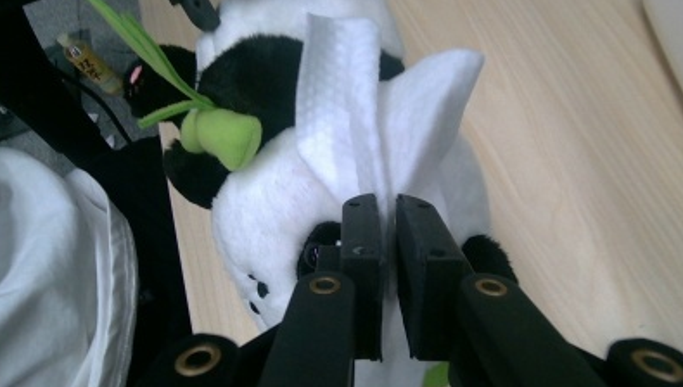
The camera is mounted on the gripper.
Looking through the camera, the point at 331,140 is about 12.3 cm away.
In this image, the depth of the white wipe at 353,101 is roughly 12.3 cm.
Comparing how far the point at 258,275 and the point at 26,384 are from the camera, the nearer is the point at 258,275.
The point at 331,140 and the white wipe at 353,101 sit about 1.5 cm from each other.
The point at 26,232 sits 30.7 cm from the camera.
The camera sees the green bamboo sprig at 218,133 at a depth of 14.5 cm.
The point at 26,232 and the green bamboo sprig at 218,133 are 26.9 cm apart.
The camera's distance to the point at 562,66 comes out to 27.3 cm.
